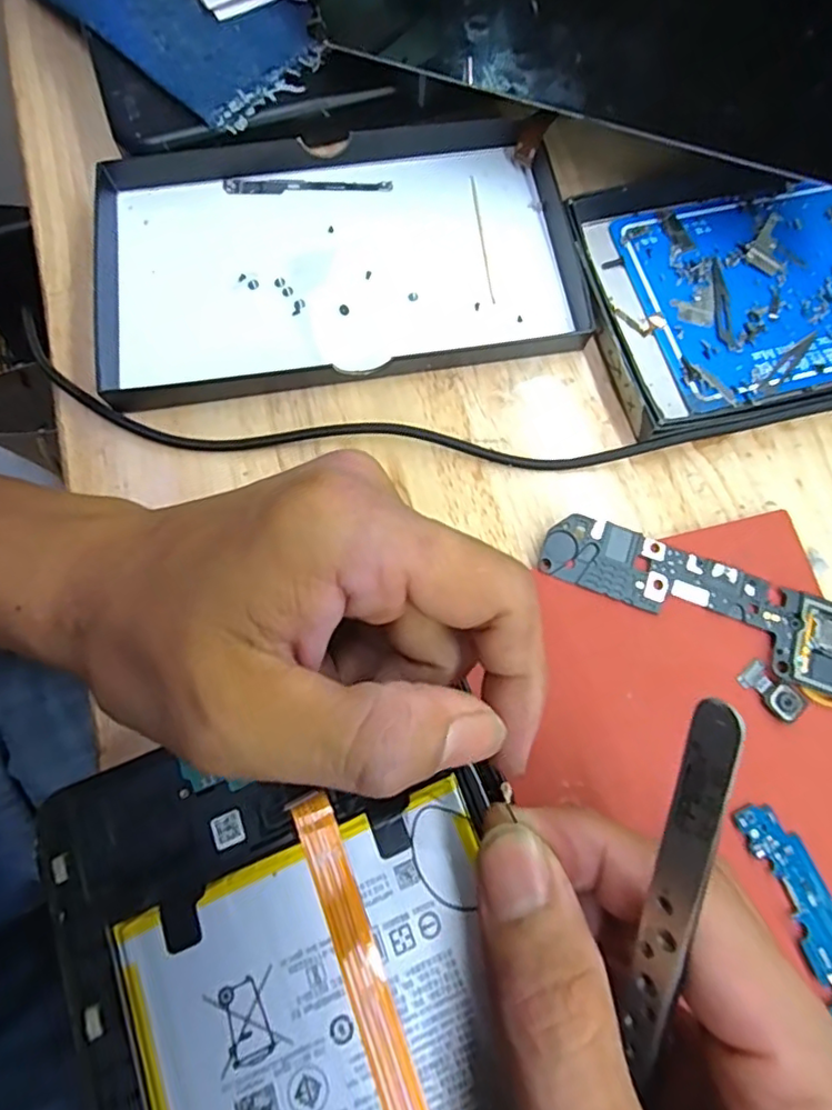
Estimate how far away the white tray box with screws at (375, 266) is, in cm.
24.3
